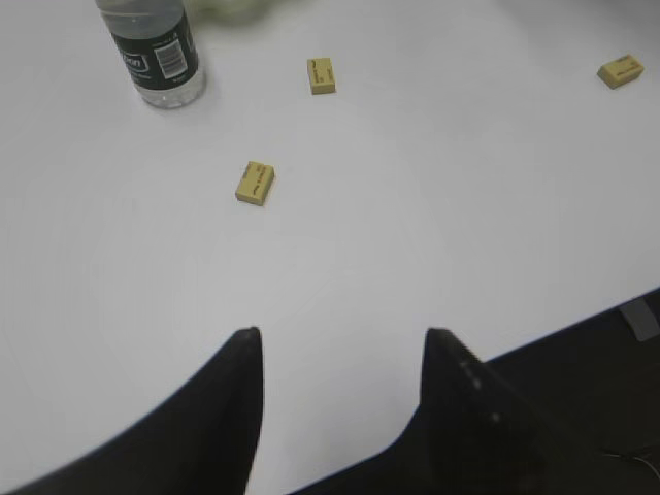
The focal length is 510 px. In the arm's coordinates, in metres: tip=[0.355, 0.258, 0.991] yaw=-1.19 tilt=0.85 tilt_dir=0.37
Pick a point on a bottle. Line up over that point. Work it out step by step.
Bottle: pixel (155, 52)
Where the gripper would land: (327, 452)
Error right in the picture ≈ -0.134 m
Error up in the picture ≈ 0.271 m
Picture right, in the arm's axes = (cos(yaw), sin(yaw)) = (cos(-1.19), sin(-1.19)) = (0.372, -0.928)
Picture up, in the arm's axes = (-sin(yaw), cos(yaw)) = (0.928, 0.372)
Move = error right × picture right + error up × picture up = -0.134 × (0.372, -0.928) + 0.271 × (0.928, 0.372) = (0.202, 0.225) m
Goal = tip + move = (0.355, 0.258) + (0.202, 0.225) = (0.557, 0.483) m
Distance to move = √(0.202² + 0.225²) = 0.302 m
Already lined up (within 0.02 m)? 0.302 ≥ 0.02, so no
